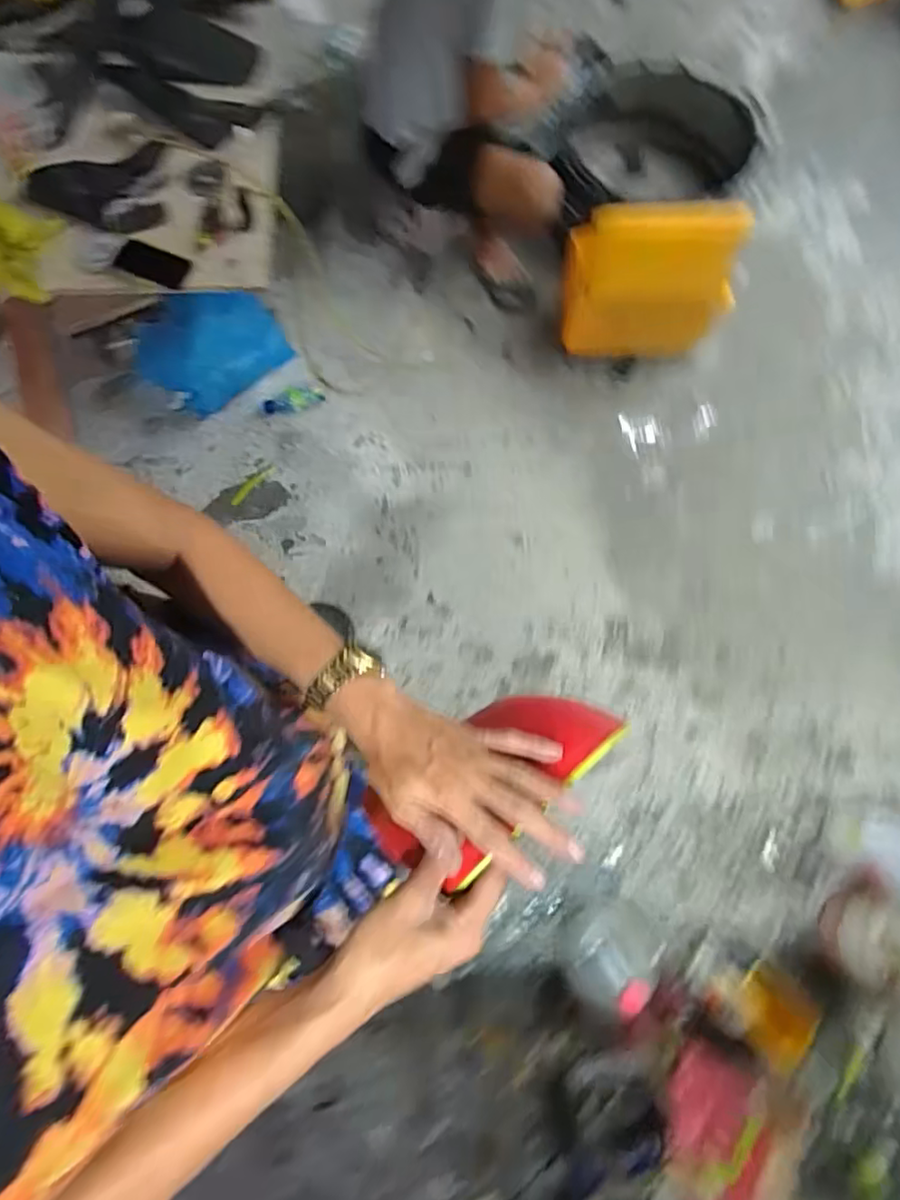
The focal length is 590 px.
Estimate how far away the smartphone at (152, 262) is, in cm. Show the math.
Opposite edges: (116, 252), (186, 278)
Actual size parallel to the image plane ~ 16.3 cm
Size in pixels = sqrt((186 - 116)**2 + (278 - 252)**2) = 75 px
Depth = focal length * actual size / size in pixels = 590 * 16.3 / 75 = 128.2 cm
